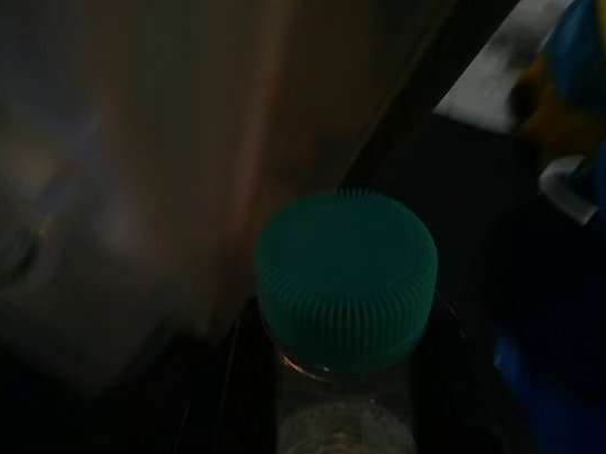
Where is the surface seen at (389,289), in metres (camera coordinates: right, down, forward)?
(0.013, 0.009, 0.068)

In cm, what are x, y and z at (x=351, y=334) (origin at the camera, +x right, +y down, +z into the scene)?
(0.7, 1.6, 6.6)

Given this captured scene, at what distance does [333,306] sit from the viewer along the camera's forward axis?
6.6 cm

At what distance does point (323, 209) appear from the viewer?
0.263ft

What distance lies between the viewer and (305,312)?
67mm

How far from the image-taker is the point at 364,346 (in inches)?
2.66

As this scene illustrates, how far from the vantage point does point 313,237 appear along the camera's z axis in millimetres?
76

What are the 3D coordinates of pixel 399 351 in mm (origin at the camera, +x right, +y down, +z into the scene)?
(15, 19, 71)

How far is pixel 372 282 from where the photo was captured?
0.069m

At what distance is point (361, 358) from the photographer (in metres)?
0.069

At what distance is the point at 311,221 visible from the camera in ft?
0.258

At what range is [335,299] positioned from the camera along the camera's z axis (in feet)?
0.220
